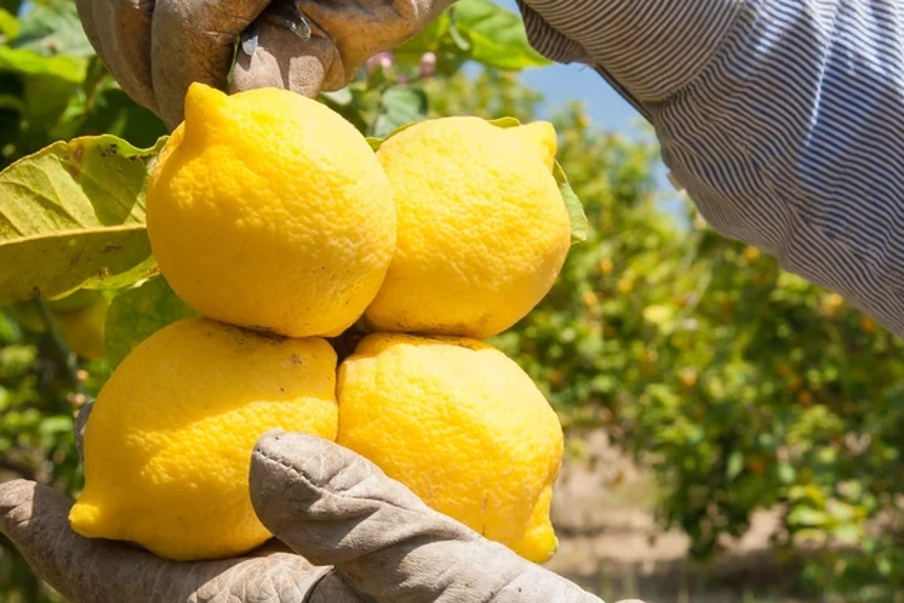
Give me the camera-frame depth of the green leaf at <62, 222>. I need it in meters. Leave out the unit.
0.494
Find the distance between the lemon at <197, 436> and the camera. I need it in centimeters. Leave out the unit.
46.2
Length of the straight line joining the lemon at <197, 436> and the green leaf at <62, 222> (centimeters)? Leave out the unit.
8.1
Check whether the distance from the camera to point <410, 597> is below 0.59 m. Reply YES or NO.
YES
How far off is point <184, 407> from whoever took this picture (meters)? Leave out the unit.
0.464
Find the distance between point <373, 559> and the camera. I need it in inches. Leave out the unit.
17.3
